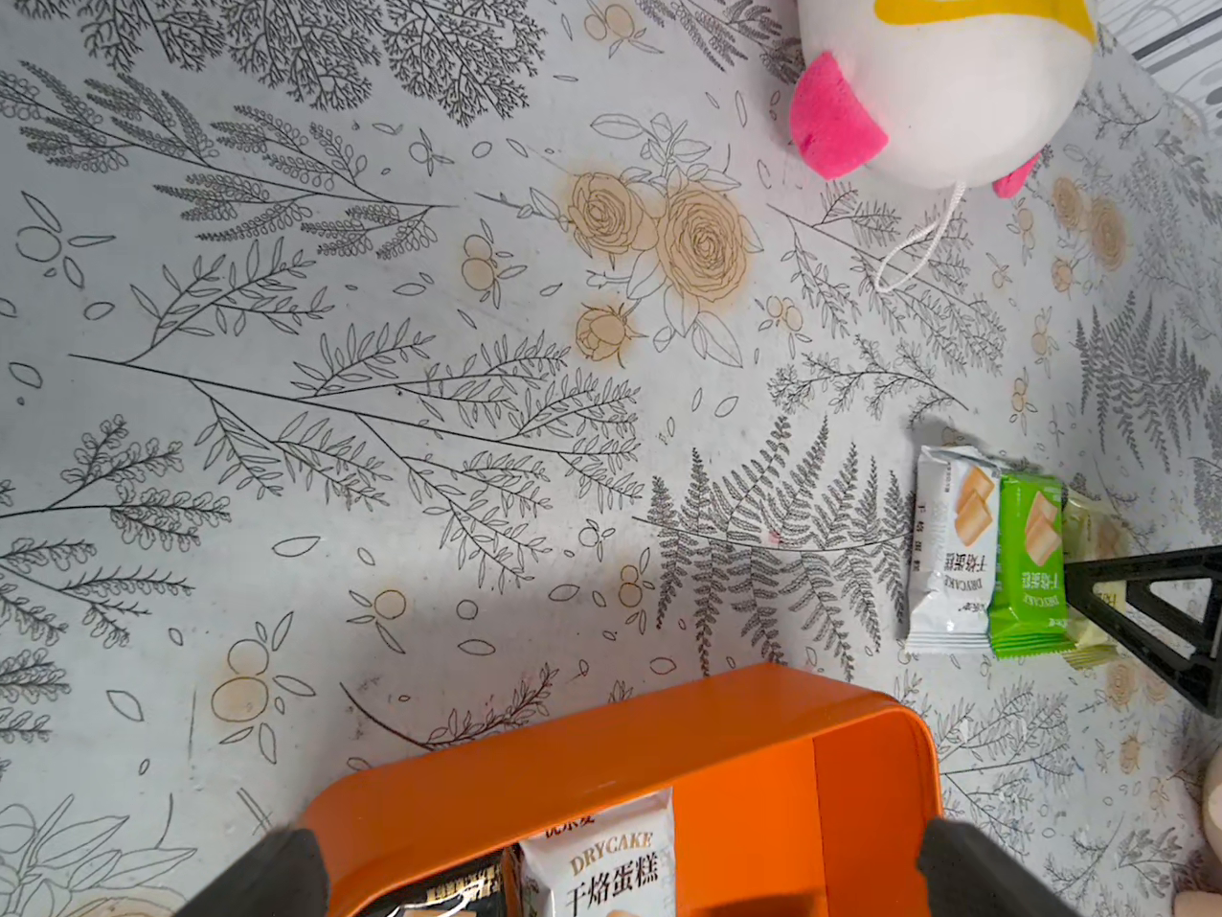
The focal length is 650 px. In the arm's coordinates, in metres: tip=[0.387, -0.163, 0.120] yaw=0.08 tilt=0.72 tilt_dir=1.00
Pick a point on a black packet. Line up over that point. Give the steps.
Black packet: at (428, 911)
Going straight down, the gripper lands at: (436, 701)
Gap right in the image ≈ -0.009 m
Gap up in the image ≈ -0.039 m
Image right, in the arm's axes = (cos(yaw), sin(yaw)) = (cos(0.08), sin(0.08)) = (0.997, 0.080)
Image up, in the arm's axes = (-sin(yaw), cos(yaw)) = (-0.080, 0.997)
Move = gap right × image right + gap up × image up = -0.009 × (0.997, 0.080) + (-0.039) × (-0.080, 0.997) = (-0.006, -0.040) m
Goal = tip + move = (0.387, -0.163) + (-0.006, -0.040) = (0.381, -0.203) m
Length of the move = √((-0.006)² + (-0.040)²) = 0.040 m
Already lined up (within 0.02 m)? 0.040 ≥ 0.02, so no
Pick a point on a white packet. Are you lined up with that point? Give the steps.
White packet: at (958, 480)
Going straight down, the gripper lands at: (436, 701)
Gap right in the image ≈ 0.214 m
Gap up in the image ≈ 0.068 m
Image right, in the arm's axes = (cos(yaw), sin(yaw)) = (cos(0.08), sin(0.08)) = (0.997, 0.080)
Image up, in the arm's axes = (-sin(yaw), cos(yaw)) = (-0.080, 0.997)
Move = gap right × image right + gap up × image up = 0.214 × (0.997, 0.080) + 0.068 × (-0.080, 0.997) = (0.208, 0.085) m
Goal = tip + move = (0.387, -0.163) + (0.208, 0.085) = (0.595, -0.078) m
Length of the move = √(0.208² + 0.085²) = 0.225 m
Lined up (within 0.02 m)? 0.225 ≥ 0.02, so no
